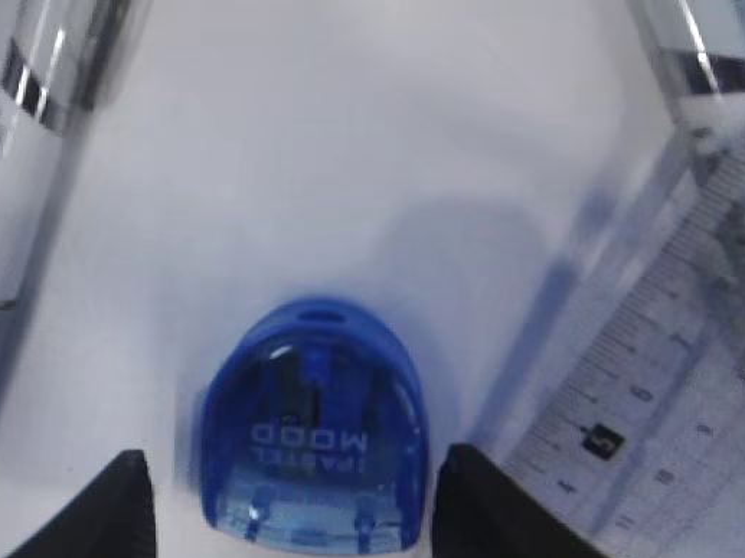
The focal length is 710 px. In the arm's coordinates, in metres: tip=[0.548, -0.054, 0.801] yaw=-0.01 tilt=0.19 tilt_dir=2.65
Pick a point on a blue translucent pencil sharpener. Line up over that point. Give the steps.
Blue translucent pencil sharpener: pixel (313, 436)
Going straight down, the gripper lands at: (287, 466)
Error right in the picture ~ 0.005 m
Error up in the picture ~ 0.011 m
Picture right, in the arm's axes = (cos(yaw), sin(yaw)) = (cos(-0.01), sin(-0.01)) = (1.000, -0.010)
Picture up, in the arm's axes = (-sin(yaw), cos(yaw)) = (0.010, 1.000)
Move = error right * picture right + error up * picture up = 0.005 * (1.000, -0.010) + 0.011 * (0.010, 1.000) = (0.005, 0.011) m
New position = tip + move = (0.548, -0.054) + (0.005, 0.011) = (0.553, -0.043) m
Length of the move = sqrt(0.005**2 + 0.011**2) = 0.012 m
Lined up to begin with (within 0.02 m)? 0.012 < 0.02, so yes
